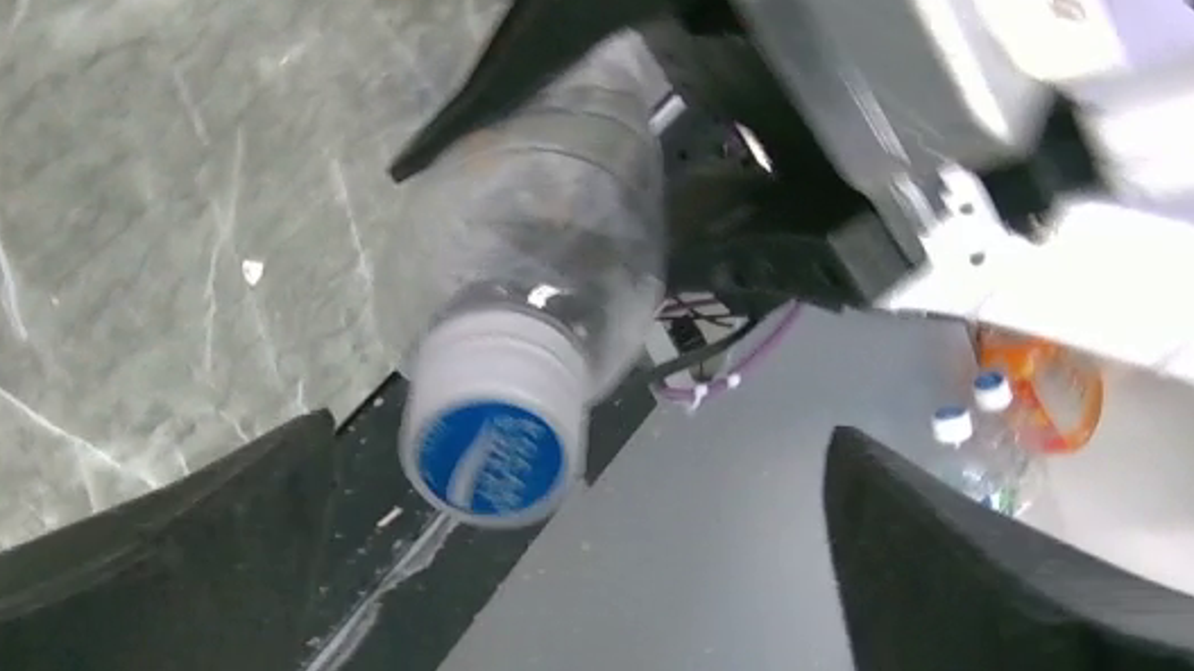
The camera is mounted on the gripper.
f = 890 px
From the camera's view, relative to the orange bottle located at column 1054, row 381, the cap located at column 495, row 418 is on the left.
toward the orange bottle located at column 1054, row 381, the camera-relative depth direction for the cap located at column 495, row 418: farther
